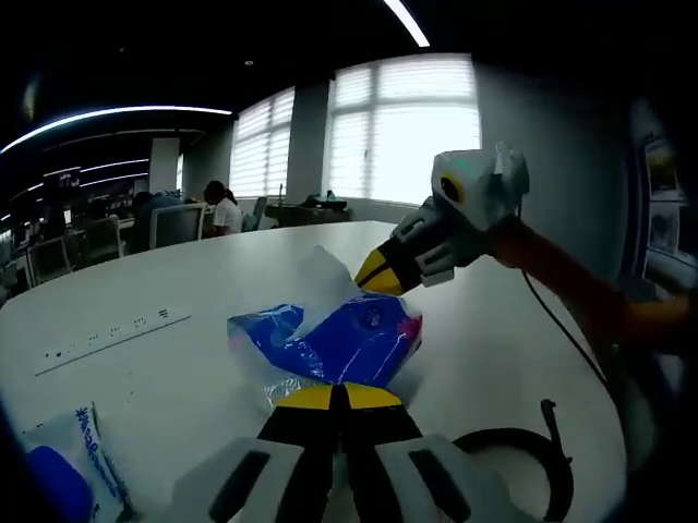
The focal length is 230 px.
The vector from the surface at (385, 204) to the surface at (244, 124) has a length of three hundred fifty-two centimetres.
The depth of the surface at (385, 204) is two hundred twenty-four centimetres.
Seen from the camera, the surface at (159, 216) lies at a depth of one hundred eight centimetres.
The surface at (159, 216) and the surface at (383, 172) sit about two hundred eight centimetres from each other.
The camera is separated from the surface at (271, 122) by three hundred ten centimetres.
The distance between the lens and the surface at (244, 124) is three hundred fifty-three centimetres.
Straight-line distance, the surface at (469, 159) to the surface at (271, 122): four hundred seven centimetres.
